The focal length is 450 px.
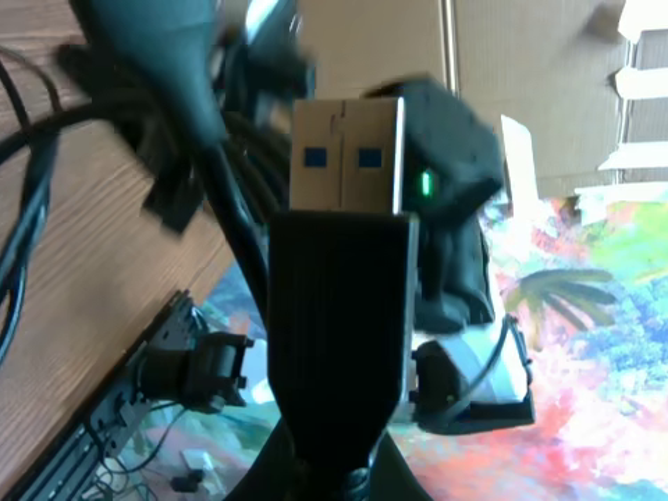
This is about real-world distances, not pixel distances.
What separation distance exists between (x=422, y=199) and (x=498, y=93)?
73.6 cm

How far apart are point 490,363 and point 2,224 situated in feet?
1.523

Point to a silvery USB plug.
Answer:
[348,153]

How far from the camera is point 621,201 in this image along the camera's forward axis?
917 mm

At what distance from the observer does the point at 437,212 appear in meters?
0.234

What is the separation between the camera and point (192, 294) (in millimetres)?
726

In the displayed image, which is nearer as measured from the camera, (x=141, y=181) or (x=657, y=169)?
(x=141, y=181)

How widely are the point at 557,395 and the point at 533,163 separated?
689mm

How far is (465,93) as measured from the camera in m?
0.861

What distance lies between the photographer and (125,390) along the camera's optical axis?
532 millimetres

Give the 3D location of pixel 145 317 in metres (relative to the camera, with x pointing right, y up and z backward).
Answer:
(-0.255, -0.091, -0.613)

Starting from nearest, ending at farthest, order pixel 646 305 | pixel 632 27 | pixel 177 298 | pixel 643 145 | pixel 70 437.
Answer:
pixel 70 437
pixel 177 298
pixel 632 27
pixel 643 145
pixel 646 305

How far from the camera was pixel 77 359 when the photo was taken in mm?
498

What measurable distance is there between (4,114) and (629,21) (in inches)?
36.03

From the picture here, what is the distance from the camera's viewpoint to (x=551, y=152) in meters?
0.890

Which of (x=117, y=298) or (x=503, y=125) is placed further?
(x=503, y=125)

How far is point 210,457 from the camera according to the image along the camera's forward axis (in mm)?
1621

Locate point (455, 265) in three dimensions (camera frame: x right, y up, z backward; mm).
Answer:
(74, -9, -275)
